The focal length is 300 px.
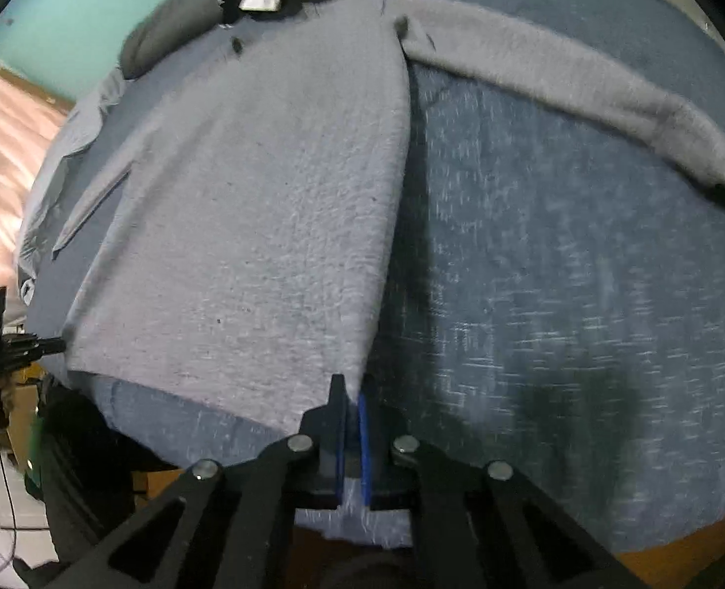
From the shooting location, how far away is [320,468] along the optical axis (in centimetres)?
7.5

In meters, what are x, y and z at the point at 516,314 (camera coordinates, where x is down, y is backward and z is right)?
(0.009, -0.140, 0.078)

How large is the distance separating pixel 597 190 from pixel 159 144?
47.9 cm

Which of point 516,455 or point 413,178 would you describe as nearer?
point 516,455

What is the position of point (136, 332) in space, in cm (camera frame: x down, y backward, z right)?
(3.3, -22.6, -21.1)

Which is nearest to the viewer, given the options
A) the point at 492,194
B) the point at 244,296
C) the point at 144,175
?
the point at 492,194

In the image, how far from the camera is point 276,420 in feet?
0.517

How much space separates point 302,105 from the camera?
244 millimetres

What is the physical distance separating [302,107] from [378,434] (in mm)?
276

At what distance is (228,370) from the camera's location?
0.591 ft

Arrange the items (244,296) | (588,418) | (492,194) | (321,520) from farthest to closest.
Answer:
(244,296), (492,194), (321,520), (588,418)

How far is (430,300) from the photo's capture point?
156 mm

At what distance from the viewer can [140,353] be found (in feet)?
0.708

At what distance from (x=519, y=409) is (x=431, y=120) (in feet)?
0.656

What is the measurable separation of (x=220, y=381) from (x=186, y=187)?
21.4 cm

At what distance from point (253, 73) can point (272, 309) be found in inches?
13.24

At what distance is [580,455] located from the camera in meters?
0.106

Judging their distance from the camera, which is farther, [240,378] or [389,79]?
[389,79]

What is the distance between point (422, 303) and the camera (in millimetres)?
156

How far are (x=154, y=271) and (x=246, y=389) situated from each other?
16.8 centimetres

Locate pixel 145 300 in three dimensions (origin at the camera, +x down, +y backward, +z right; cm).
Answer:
(0.3, -23.4, -20.4)

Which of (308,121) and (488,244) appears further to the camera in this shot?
(308,121)

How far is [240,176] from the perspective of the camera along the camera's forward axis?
241mm
